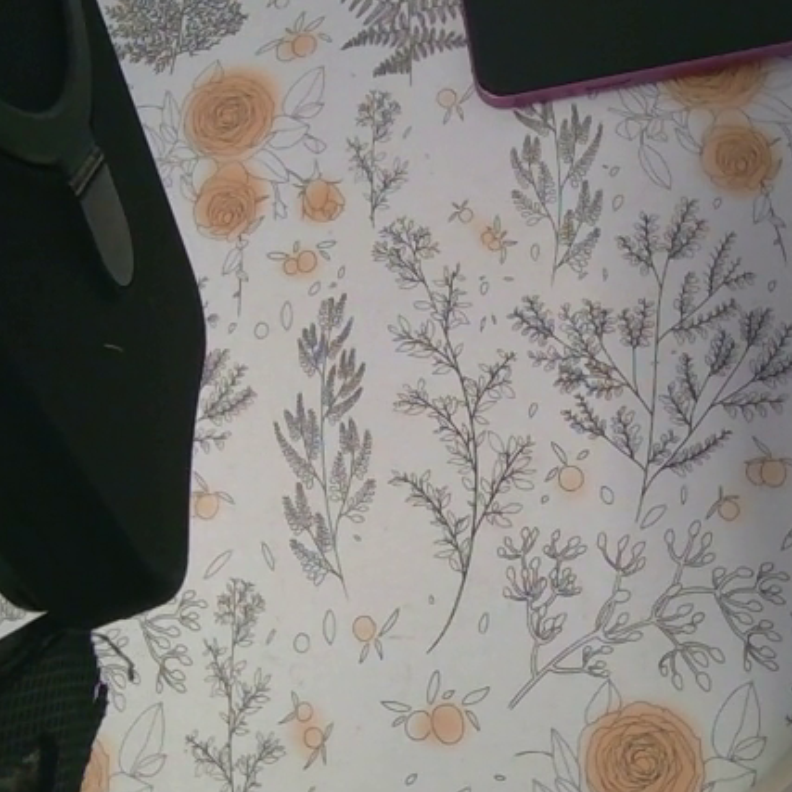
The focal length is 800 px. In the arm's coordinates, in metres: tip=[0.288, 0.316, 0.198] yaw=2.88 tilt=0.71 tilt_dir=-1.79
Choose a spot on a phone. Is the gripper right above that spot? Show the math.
Phone: pixel (655, 2)
Spot straight below the gripper: (488, 610)
Error right in the picture ≈ 0.071 m
Error up in the picture ≈ 0.229 m
Picture right, in the arm's axes = (cos(yaw), sin(yaw)) = (cos(2.88), sin(2.88)) = (-0.966, 0.259)
Picture up, in the arm's axes = (-sin(yaw), cos(yaw)) = (-0.259, -0.966)
Move = error right * picture right + error up * picture up = 0.071 * (-0.966, 0.259) + 0.229 * (-0.259, -0.966) = (-0.128, -0.203) m
New position = tip + move = (0.288, 0.316) + (-0.128, -0.203) = (0.160, 0.113) m
Distance to move = sqrt((-0.128)^2 + (-0.203)^2) = 0.240 m
Lined up (within 0.02 m)? 0.240 >= 0.02, so no
